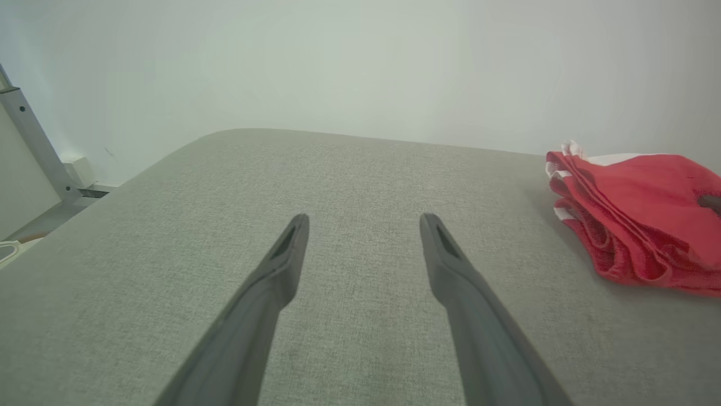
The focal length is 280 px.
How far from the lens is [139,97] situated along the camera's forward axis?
628 mm

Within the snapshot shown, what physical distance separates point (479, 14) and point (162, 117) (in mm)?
742

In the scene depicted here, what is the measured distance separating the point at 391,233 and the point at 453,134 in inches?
18.14

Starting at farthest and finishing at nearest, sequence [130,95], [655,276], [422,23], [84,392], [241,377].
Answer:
[130,95] > [422,23] > [655,276] > [84,392] > [241,377]

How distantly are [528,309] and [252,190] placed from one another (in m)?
0.285

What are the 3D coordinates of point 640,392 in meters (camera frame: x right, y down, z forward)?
(0.179, 0.113, 0.160)

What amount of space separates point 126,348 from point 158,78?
0.669 m

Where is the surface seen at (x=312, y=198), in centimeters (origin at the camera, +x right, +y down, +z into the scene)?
(-5.1, -1.8, 29.0)

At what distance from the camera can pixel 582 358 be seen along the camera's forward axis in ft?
0.576

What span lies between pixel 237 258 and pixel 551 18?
0.672m

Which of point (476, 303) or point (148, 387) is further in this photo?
point (148, 387)

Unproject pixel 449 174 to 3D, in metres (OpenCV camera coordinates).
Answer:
(0.116, -0.054, 0.352)

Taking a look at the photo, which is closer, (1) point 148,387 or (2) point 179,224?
(1) point 148,387

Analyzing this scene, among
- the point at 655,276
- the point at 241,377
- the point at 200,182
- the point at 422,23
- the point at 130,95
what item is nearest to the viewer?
the point at 241,377

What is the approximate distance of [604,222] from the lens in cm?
22.4

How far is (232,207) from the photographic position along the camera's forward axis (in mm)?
278

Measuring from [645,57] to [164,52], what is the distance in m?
1.002

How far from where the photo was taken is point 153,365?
163 mm

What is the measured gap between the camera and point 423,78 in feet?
1.858

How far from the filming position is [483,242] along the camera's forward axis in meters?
0.248

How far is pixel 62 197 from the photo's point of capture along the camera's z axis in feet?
2.164

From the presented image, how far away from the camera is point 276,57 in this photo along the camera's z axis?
566mm
